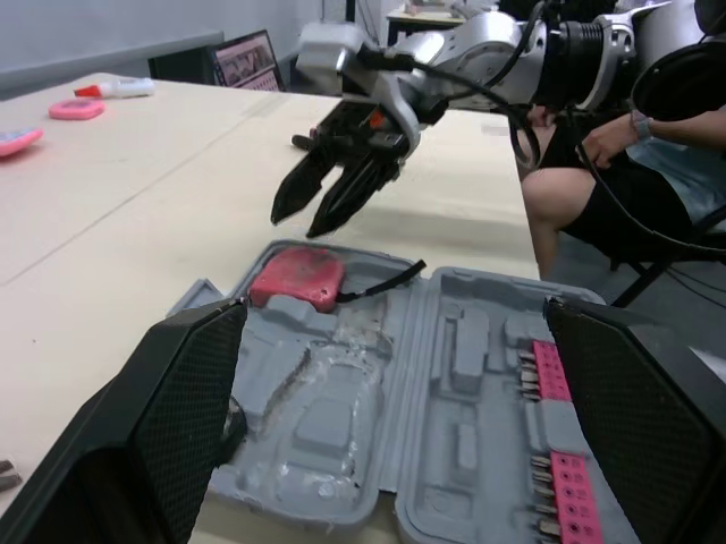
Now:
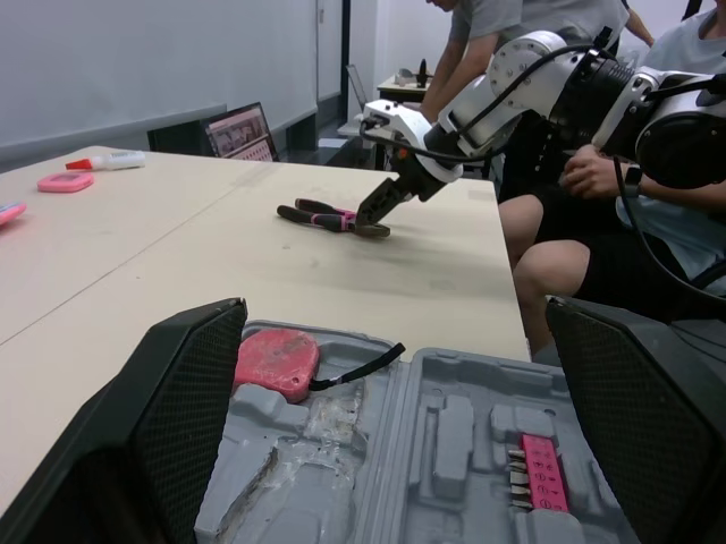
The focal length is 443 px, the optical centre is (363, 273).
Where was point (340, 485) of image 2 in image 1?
[368, 381]
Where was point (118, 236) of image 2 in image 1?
[136, 162]
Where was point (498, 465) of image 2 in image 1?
[510, 366]
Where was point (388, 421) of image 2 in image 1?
[410, 328]
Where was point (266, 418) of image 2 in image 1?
[298, 324]
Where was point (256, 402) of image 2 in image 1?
[288, 310]
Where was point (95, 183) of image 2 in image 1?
[106, 110]
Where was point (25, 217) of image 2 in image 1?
[42, 143]
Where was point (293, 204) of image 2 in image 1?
[307, 134]
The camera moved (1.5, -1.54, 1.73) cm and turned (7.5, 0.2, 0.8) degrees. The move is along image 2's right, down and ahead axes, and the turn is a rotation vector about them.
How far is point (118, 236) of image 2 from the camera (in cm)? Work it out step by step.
Same point in image 1: (136, 162)
Lens distortion: small
With the camera's turn undone = (136, 162) rotated by (-7.5, -0.2, -0.8) degrees = (138, 225)
Parallax in x = 138 - 118 = 20 px
Pixels from centre = 138 - 363 = -225 px
Depth = (focal length * move right - pixels from centre * move ahead) / parallax = (443 * 1.5 - (-225) * 1.73) / 20 = (664.5 - (-389.25)) / 20 = 1053.75 / 20 = 52.7 cm
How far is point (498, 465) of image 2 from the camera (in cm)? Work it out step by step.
Same point in image 1: (510, 366)
Lens distortion: small
With the camera's turn undone = (510, 366) rotated by (-7.5, -0.2, -0.8) degrees = (515, 426)
Parallax in y = 426 - 465 = -39 px
Pixels from centre = 426 - 273 = 153 px
Depth = (focal length * move down - pixels from centre * move ahead) / parallax = (443 * (-1.54) - 153 * 1.73) / (-39) = (-682.22 - 264.69) / (-39) = -946.91 / (-39) = 24.3 cm
